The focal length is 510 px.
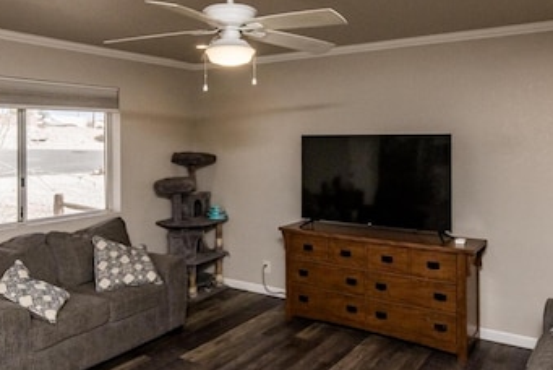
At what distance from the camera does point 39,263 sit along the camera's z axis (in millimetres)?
3782

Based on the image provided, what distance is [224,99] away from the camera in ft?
18.2

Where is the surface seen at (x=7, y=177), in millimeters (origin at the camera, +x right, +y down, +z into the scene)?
(-2234, -62, 4080)

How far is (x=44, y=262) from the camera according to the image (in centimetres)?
383

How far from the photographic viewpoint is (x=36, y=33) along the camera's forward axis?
12.9 ft

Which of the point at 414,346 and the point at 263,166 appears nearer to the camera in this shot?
the point at 414,346

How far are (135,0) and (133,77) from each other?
6.58ft

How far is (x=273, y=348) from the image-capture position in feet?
13.2

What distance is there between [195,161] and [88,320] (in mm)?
2256

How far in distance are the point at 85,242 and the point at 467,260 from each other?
2.98m

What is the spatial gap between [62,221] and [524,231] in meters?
3.85

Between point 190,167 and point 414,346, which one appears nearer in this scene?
point 414,346

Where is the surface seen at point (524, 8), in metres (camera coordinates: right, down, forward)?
(1.63, -1.17, 3.43)

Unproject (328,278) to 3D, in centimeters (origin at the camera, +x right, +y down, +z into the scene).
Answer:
(44, 80, 444)

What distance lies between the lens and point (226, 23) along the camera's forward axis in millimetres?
2448

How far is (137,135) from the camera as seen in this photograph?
16.5 feet

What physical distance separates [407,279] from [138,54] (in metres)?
3.25

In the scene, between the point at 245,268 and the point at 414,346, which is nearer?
the point at 414,346

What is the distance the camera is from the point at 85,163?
4754 millimetres

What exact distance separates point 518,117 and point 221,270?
3285 millimetres

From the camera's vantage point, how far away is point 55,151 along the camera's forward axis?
4457 millimetres
